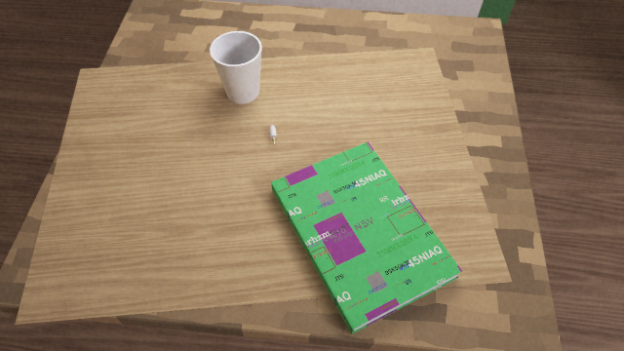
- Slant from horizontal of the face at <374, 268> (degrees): 0 degrees
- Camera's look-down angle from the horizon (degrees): 56 degrees
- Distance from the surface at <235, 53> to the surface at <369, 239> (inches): 14.8 inches
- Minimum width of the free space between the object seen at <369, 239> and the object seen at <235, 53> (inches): 6.7 inches
